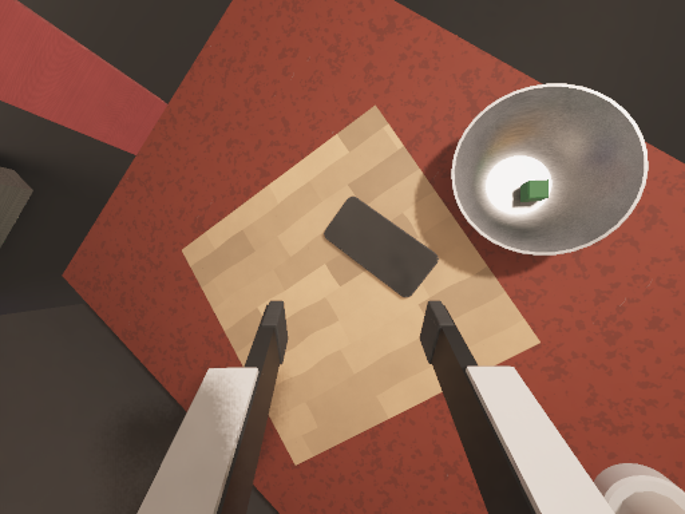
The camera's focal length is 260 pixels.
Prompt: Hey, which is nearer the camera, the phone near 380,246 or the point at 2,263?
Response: the phone near 380,246

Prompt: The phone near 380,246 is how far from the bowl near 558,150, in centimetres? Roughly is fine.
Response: 24 cm

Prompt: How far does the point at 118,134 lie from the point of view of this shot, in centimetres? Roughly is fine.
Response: 112 cm

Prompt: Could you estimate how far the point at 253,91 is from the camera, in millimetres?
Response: 411 mm

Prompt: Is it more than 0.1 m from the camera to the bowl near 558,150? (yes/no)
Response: yes

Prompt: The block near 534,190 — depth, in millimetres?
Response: 304 mm

